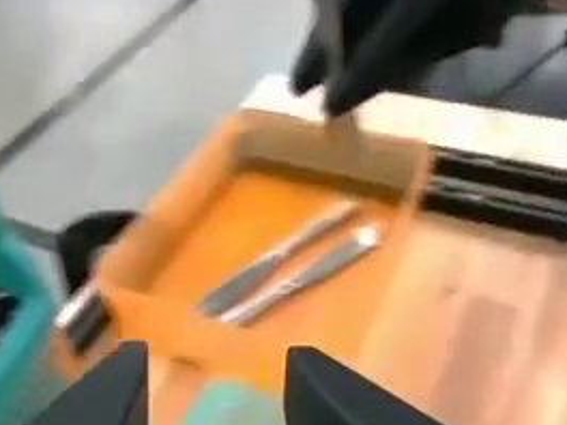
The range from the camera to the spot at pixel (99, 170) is 217.9 cm.
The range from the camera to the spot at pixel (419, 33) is 30.2 cm.
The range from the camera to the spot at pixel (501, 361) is 51.9 cm.
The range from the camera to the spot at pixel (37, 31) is 305.7 cm.
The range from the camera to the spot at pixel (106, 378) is 8.7 cm.
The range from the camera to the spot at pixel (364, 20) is 31.5 cm.
